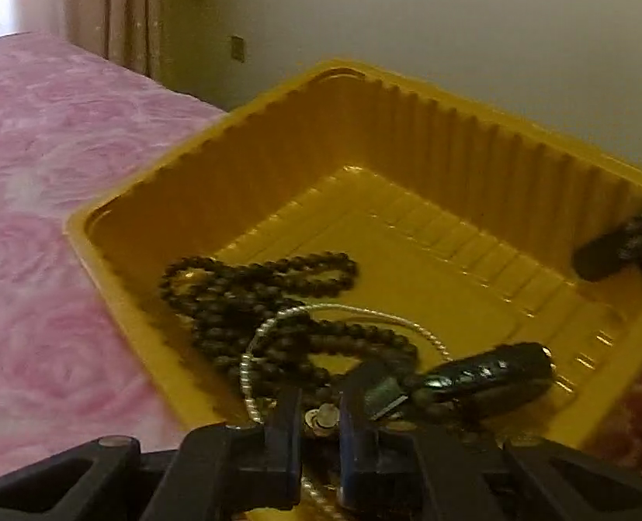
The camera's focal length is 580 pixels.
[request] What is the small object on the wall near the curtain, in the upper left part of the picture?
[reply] It is a small, square wall plate that resembles an electrical outlet or switch.
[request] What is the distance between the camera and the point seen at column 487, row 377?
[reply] I'd say 20.4 cm.
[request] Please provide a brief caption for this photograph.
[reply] Gripper above beaded jewelry in a yellow tray
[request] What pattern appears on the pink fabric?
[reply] A floral pattern resembling roses
